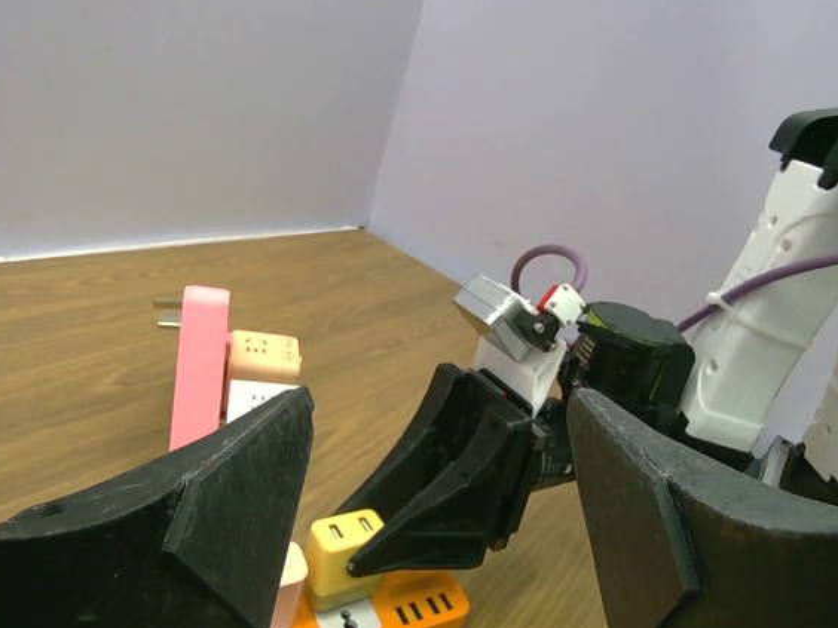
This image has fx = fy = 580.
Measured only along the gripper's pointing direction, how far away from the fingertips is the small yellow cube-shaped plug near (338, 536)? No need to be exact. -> 3 centimeters in the pointing direction.
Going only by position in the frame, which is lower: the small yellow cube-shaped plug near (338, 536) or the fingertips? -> In the frame, the small yellow cube-shaped plug near (338, 536) appears lower than the fingertips.
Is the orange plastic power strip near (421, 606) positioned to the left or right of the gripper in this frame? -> Left, I think.
